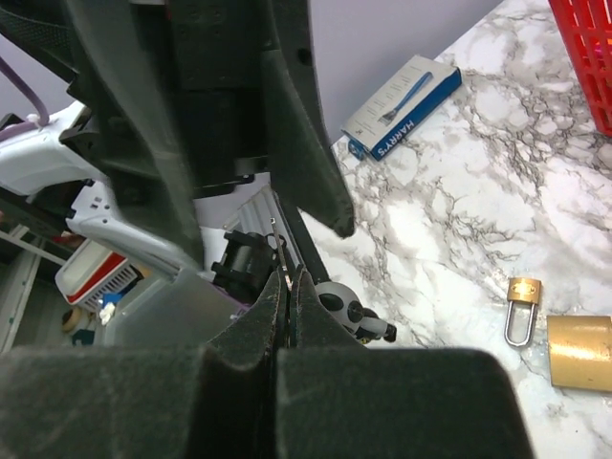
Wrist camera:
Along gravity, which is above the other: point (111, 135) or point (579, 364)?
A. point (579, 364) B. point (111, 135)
B
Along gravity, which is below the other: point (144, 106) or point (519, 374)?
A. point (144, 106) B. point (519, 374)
B
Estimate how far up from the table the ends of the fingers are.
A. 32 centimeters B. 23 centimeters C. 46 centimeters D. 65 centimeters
A
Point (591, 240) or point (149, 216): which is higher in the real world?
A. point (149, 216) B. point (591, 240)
A
